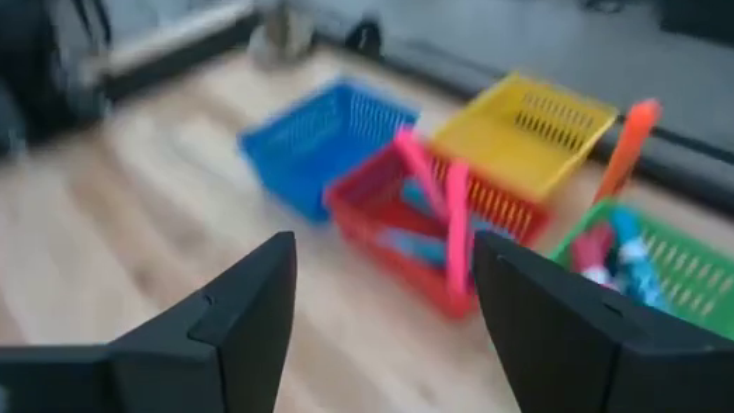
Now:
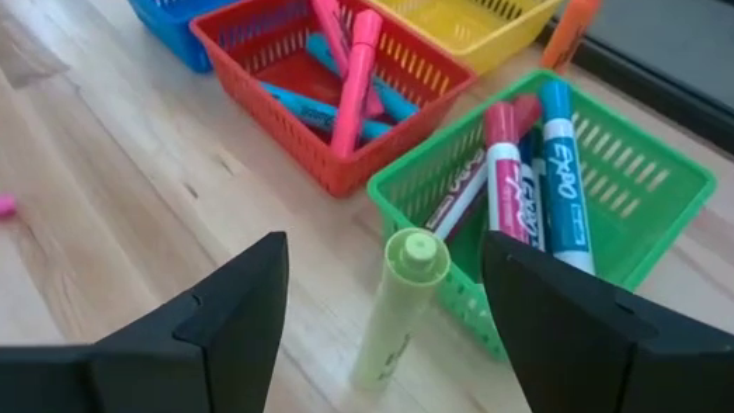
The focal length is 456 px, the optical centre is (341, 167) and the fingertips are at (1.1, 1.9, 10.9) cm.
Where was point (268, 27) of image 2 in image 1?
[374, 184]
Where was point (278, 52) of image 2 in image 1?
[381, 202]
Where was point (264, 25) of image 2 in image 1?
[372, 183]
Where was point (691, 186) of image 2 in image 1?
out of view
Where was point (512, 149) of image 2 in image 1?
[601, 275]
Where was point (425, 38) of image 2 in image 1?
[508, 185]
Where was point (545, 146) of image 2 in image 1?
[624, 267]
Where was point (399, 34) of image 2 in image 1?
[484, 182]
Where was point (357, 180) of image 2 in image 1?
[471, 308]
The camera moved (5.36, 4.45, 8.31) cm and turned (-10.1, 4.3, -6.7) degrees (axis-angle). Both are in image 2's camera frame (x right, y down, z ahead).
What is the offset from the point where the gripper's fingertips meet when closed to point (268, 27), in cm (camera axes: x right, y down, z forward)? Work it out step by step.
In image 1: (374, 184)
Lens distortion: small
Corrected for the turn = (374, 184) rotated by (10.1, -4.3, 6.7) degrees = (342, 105)
Shift in y = 105 − 27 = 78 px
Pixels from centre = 105 − 167 = -62 px
Depth = (focal length × move down − pixels from centre × move ahead) ÷ shift = (456 × 4.45 − (-62) × 8.31) ÷ 78 = (2029.2 − (-515.22)) ÷ 78 = 2544.42 ÷ 78 = 32.6 cm
Right of the camera = (x − centre x) × depth ÷ focal length = (268 − 341) × 32.6 ÷ 456 = -5.2 cm
Down from the camera = (y − centre y) × depth ÷ focal length = (27 − 167) × 32.6 ÷ 456 = -10.0 cm
From the fingertips = (right, down, depth) − fingertips = (-5.2, -10.0, 32.6) − (1.1, 1.9, 10.9) = (-6.3, -11.9, 21.7) cm
Would closing now pinch that exact spot? no
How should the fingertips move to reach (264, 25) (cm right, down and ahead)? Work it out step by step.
In image 1: (372, 183)
Lens distortion: small
Corrected for the turn = (372, 183) rotated by (10.1, -4.3, 6.7) degrees = (340, 104)
Shift in y = 104 − 25 = 79 px
Pixels from centre = 104 − 167 = -63 px
Depth = (focal length × move down − pixels from centre × move ahead) ÷ shift = (456 × 4.45 − (-63) × 8.31) ÷ 79 = (2029.2 − (-523.53)) ÷ 79 = 2552.73 ÷ 79 = 32.3 cm
Right of the camera = (x − centre x) × depth ÷ focal length = (264 − 341) × 32.3 ÷ 456 = -5.5 cm
Down from the camera = (y − centre y) × depth ÷ focal length = (25 − 167) × 32.3 ÷ 456 = -10.1 cm
From the fingertips = (right, down, depth) − fingertips = (-5.5, -10.1, 32.3) − (1.1, 1.9, 10.9) = (-6.6, -12.0, 21.4) cm
Would closing now pinch that exact spot? no
